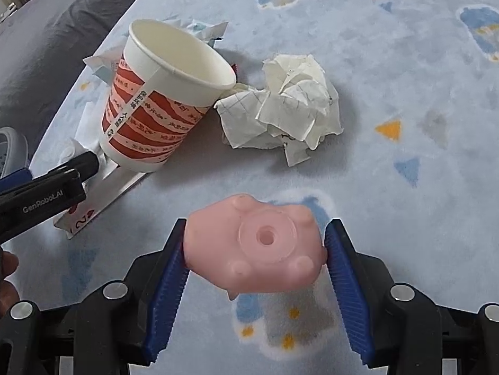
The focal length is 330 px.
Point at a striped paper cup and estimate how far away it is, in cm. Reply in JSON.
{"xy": [161, 106], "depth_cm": 17.0}
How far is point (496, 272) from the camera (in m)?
0.116
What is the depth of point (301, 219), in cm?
10.4
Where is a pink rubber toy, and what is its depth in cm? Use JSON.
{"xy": [256, 248], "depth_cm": 9.8}
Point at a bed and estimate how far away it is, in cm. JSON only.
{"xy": [494, 122], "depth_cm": 16.0}
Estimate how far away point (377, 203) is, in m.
0.161
